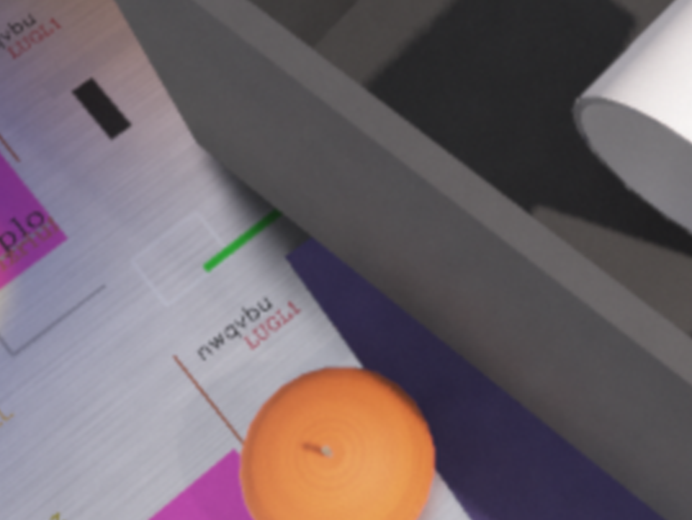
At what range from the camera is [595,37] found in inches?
17.45

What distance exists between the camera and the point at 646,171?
33.1cm

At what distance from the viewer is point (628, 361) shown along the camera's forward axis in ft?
0.854

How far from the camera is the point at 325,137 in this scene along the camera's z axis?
0.960ft

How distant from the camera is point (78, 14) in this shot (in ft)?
1.545
